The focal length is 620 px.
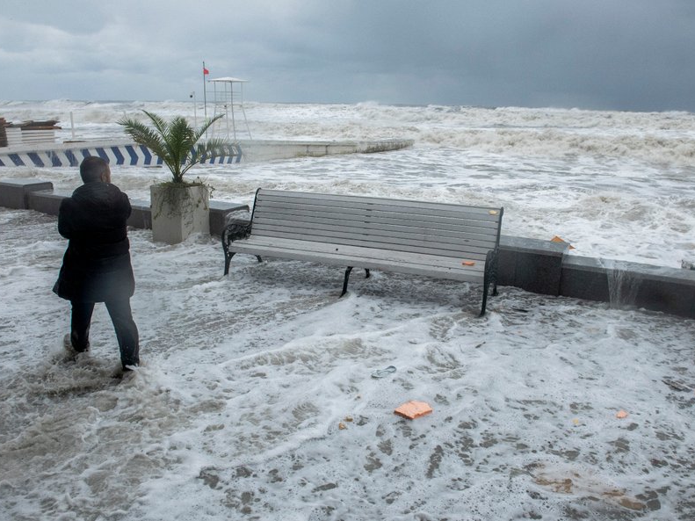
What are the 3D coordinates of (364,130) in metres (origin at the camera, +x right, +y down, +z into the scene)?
(1.21, -9.35, 44.67)

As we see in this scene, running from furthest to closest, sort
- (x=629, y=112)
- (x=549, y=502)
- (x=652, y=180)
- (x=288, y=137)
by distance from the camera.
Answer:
1. (x=629, y=112)
2. (x=288, y=137)
3. (x=652, y=180)
4. (x=549, y=502)

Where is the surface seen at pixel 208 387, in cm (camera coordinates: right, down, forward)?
(-97, 89, 439)

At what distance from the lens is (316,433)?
3.83 meters

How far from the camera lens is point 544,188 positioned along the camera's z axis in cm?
1694

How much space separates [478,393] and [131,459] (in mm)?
2298

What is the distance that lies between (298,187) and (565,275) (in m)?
10.8

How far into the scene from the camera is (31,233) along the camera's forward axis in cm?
926

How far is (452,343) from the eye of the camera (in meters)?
5.25

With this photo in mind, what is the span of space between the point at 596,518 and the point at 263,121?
53.5m

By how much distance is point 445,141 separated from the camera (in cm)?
3560

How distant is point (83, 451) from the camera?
358cm

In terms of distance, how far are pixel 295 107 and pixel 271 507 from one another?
249ft

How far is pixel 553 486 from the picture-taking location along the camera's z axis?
329 cm

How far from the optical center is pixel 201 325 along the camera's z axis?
18.4ft

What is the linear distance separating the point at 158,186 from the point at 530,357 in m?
5.42

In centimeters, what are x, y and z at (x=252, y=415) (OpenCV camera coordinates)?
(-61, 100, 404)

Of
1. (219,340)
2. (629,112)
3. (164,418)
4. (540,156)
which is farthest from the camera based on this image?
(629,112)

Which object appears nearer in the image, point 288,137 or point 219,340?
point 219,340

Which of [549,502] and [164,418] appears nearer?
[549,502]

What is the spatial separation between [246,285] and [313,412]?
2.97 m

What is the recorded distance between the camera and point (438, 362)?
4871mm

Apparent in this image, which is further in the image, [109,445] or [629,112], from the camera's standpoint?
[629,112]
